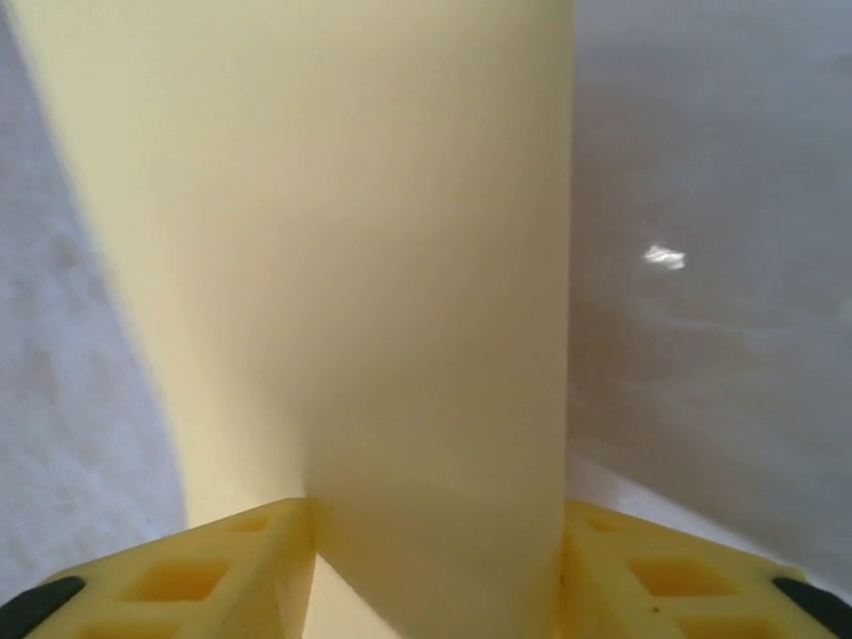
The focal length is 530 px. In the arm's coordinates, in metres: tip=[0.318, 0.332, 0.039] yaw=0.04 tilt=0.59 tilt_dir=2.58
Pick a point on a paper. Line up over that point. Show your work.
Paper: pixel (321, 185)
Going straight down, the gripper lands at: (438, 515)
Offset right in the picture ~ -0.023 m
Offset up in the picture ~ 0.060 m
Picture right, in the arm's axes = (cos(yaw), sin(yaw)) = (cos(0.04), sin(0.04)) = (0.999, 0.040)
Picture up, in the arm's axes = (-sin(yaw), cos(yaw)) = (-0.040, 0.999)
Move = offset right * picture right + offset up * picture up = -0.023 * (0.999, 0.040) + 0.060 * (-0.040, 0.999) = (-0.025, 0.059) m
Goal = tip + move = (0.318, 0.332) + (-0.025, 0.059) = (0.293, 0.391) m
Length of the move = sqrt((-0.025)**2 + 0.059**2) = 0.064 m
Lined up already (within 0.02 m)? 0.064 >= 0.02, so no
